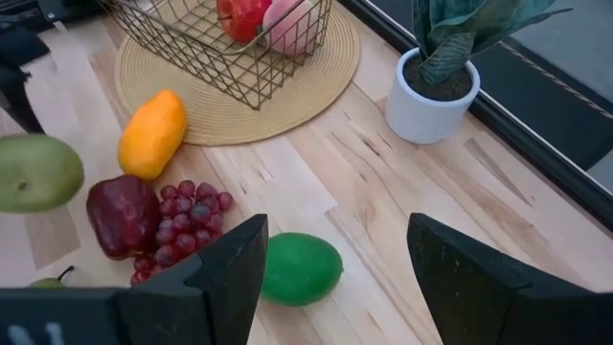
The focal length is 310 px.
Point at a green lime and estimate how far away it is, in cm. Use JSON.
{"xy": [302, 268], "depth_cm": 26.6}
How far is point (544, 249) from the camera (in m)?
0.33
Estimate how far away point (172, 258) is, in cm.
28.3
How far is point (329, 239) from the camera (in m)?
0.34
